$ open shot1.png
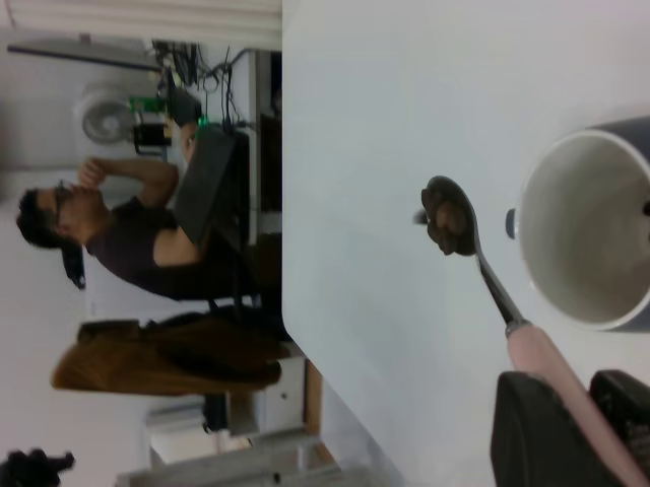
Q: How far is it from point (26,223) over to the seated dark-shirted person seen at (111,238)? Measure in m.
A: 0.29
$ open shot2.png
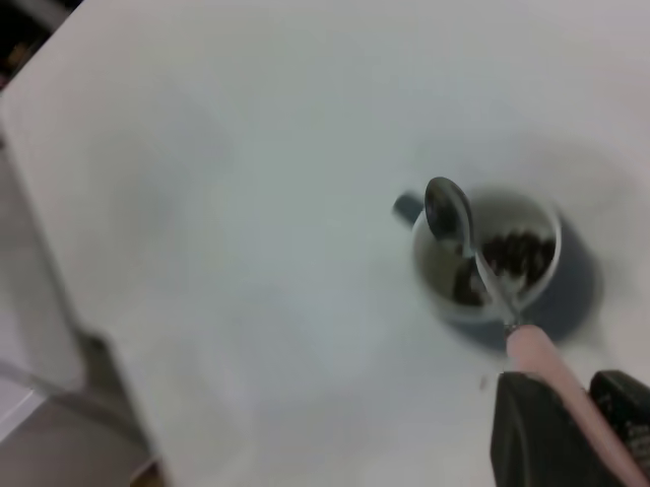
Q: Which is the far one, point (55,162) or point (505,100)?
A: point (55,162)
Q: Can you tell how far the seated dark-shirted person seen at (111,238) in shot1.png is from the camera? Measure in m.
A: 1.87
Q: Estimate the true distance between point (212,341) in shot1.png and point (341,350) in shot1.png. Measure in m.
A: 1.24
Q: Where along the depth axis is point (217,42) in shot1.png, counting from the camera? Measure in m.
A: 0.79
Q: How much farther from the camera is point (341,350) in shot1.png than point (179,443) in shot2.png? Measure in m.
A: 0.22
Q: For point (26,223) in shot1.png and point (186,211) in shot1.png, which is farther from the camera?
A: point (26,223) in shot1.png
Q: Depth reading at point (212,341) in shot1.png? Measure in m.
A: 1.88
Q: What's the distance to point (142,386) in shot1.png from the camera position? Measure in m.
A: 1.80
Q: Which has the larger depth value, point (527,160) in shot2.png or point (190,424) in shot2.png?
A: point (190,424) in shot2.png
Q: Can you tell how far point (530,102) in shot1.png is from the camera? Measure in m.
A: 0.38
